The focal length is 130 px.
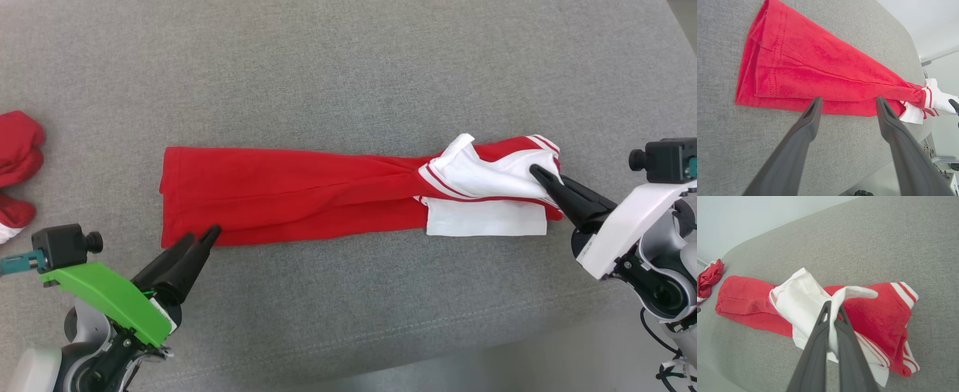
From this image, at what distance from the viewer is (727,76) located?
0.403 feet

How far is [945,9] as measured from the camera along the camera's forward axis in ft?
1.90

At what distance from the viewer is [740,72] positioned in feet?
0.42

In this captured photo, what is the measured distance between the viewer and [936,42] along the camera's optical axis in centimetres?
84.9

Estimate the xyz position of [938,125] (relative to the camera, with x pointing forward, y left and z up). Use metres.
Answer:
(1.007, -0.922, -0.236)

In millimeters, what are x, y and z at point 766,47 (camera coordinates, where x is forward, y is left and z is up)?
(116, 51, 43)

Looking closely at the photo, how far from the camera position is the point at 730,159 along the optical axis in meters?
0.12

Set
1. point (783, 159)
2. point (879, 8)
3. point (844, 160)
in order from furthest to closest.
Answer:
1. point (879, 8)
2. point (844, 160)
3. point (783, 159)

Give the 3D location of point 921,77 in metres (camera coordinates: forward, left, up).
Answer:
(0.475, -0.363, 0.080)

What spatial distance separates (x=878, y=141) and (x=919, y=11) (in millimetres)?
724

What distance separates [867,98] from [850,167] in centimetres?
11.0

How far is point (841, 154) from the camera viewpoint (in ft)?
0.63

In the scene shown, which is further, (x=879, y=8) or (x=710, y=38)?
(x=879, y=8)

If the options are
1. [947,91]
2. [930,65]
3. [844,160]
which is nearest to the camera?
[844,160]

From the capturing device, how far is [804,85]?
142mm

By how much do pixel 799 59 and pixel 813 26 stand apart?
1.96 inches

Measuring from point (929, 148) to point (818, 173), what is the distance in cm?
127.4

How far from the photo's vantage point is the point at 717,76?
119 mm

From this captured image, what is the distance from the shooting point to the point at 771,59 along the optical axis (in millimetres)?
121

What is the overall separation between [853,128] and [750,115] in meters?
0.14

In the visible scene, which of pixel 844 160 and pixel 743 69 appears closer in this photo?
pixel 743 69

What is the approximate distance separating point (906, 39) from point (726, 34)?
21.11 inches

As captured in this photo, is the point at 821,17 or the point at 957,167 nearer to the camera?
the point at 821,17
